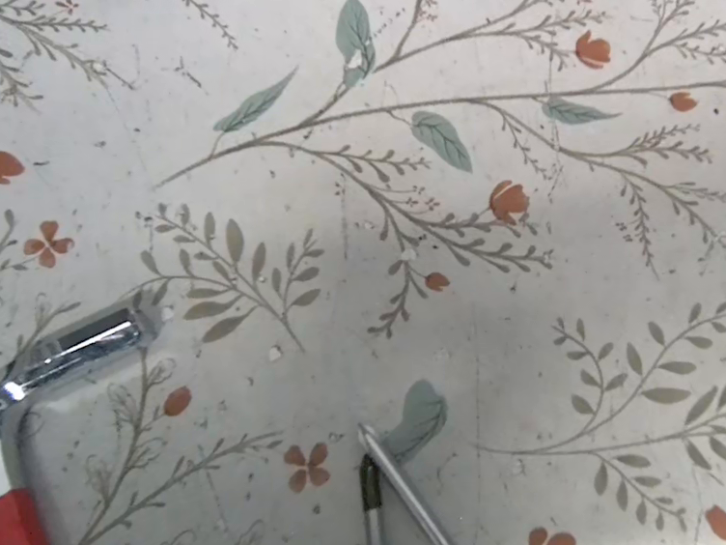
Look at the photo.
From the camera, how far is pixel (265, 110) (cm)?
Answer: 20.5 cm
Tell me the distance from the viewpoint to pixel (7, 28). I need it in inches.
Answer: 8.8 in
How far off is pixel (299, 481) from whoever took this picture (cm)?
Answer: 18.0 cm
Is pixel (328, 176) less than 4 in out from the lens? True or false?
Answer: false
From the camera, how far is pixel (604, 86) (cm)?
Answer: 19.0 cm
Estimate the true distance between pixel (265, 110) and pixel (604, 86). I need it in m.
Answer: 0.102 m
